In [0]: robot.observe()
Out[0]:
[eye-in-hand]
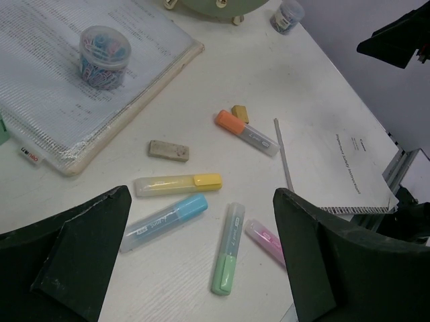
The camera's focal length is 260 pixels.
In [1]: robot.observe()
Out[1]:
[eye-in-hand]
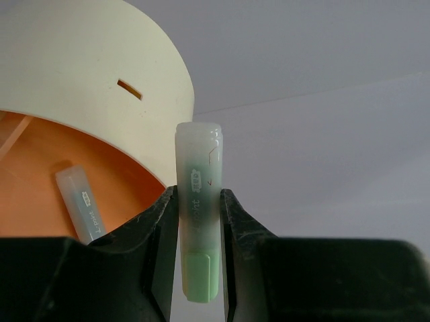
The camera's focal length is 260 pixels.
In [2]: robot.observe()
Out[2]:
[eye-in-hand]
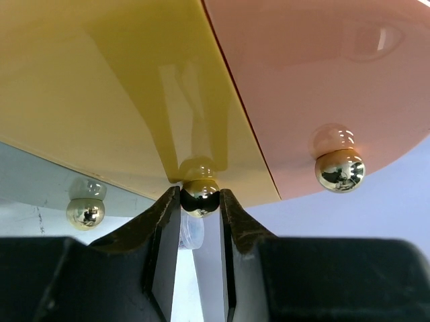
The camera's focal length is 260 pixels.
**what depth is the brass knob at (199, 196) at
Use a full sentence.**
The distance from the camera to the brass knob at (199, 196) is 14.3cm.

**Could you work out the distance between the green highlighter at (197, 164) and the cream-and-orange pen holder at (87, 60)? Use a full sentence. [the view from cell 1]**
The segment joining the green highlighter at (197, 164) and the cream-and-orange pen holder at (87, 60) has a length of 12.8cm.

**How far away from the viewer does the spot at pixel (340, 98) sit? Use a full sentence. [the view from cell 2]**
The spot at pixel (340, 98) is at a depth of 9.6cm.

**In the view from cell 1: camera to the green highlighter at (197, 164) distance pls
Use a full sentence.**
Looking through the camera, the green highlighter at (197, 164) is about 12.9cm away.

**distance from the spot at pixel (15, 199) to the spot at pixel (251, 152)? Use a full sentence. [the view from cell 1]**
The direct distance between the spot at pixel (15, 199) and the spot at pixel (251, 152) works out to 48.3cm.

